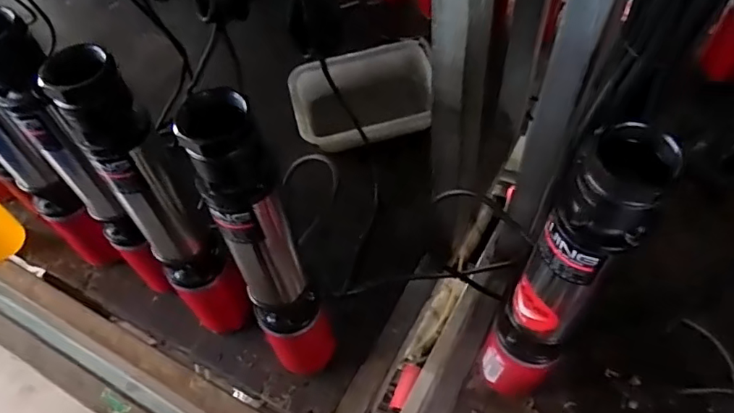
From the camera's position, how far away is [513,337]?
57.3 centimetres

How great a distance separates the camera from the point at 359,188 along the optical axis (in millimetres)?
859

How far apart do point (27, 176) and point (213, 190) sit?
40.5 cm

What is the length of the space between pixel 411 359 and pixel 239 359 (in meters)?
0.77

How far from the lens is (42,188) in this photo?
699 mm

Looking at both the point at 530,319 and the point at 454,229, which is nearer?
the point at 530,319

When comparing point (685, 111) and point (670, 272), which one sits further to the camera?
point (670, 272)

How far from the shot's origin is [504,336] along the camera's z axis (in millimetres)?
579

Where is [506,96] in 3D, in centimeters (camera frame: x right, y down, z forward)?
(20.9, -16.4, 81.9)

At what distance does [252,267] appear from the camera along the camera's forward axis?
1.732 ft

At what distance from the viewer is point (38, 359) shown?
0.78 m

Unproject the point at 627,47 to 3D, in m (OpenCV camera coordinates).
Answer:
(0.194, -0.118, 0.408)

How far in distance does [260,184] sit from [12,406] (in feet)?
4.94

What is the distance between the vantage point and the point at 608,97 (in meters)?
0.44

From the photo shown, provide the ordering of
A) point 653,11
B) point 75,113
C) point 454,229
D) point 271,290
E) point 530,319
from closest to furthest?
1. point 653,11
2. point 75,113
3. point 530,319
4. point 271,290
5. point 454,229

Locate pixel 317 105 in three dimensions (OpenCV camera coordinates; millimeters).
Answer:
(-90, -184, 995)

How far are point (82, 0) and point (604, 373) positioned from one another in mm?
1163

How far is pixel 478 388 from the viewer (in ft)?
2.26

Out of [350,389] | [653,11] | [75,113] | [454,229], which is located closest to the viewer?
[653,11]

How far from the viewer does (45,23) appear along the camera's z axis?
1.06 m

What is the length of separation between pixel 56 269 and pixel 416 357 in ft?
2.94

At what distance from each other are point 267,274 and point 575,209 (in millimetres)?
299

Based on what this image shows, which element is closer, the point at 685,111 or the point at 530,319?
the point at 685,111
